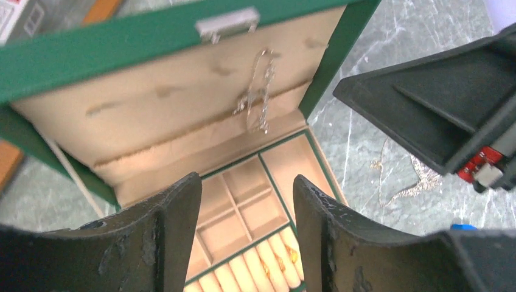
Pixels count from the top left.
In image coordinates, the box at (x=135, y=88) lies on the following side of the gripper: left.
Best lateral move for the gripper to clear the lid at (x=86, y=75): right.
